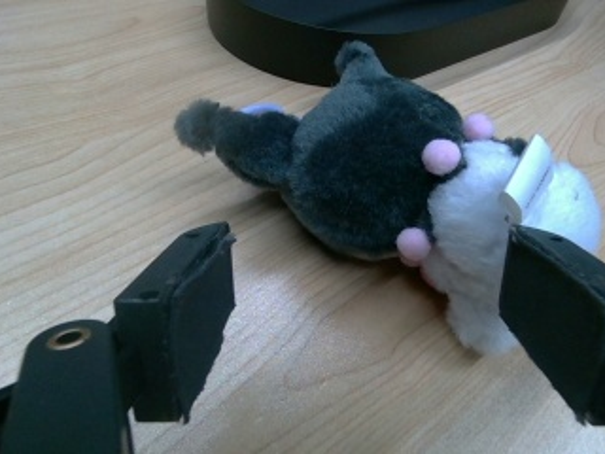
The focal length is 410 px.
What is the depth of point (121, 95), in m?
0.193
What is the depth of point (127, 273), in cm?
13.5
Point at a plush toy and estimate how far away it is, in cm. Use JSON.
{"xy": [388, 173], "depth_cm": 12.1}
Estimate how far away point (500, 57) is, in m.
0.264
